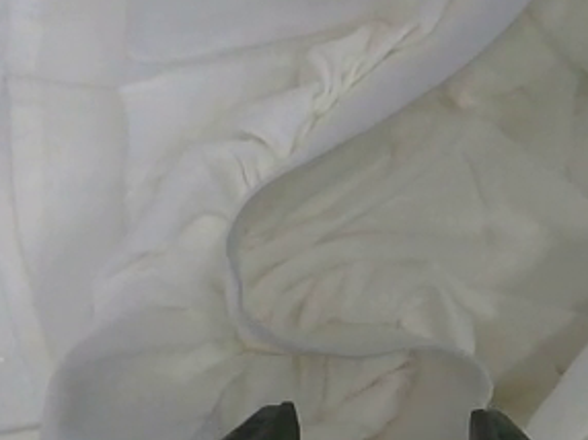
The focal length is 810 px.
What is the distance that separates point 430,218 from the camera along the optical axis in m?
0.20

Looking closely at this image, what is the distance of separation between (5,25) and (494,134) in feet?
0.42

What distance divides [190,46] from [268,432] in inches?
4.28

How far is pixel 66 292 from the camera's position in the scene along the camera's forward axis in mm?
227

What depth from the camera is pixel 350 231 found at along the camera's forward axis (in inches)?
8.02

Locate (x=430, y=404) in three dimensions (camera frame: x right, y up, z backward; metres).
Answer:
(0.031, -0.042, -0.178)

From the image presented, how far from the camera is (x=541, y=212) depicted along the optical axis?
0.648 feet

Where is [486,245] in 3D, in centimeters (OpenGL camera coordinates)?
(4.8, -0.6, -19.9)

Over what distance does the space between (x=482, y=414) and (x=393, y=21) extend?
0.298 ft

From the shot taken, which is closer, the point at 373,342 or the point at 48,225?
the point at 373,342

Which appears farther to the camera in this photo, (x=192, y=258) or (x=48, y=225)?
(x=48, y=225)

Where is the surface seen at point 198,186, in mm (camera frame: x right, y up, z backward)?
(-22, 7, -195)

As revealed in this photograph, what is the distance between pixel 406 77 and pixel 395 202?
0.04 metres

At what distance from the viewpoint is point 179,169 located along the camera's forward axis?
0.20 metres

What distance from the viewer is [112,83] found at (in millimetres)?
222

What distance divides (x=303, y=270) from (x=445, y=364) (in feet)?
0.14

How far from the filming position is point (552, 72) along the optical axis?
19.9 cm

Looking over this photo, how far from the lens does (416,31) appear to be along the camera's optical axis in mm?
179

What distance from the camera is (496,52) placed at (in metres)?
0.20

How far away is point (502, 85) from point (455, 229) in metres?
0.04
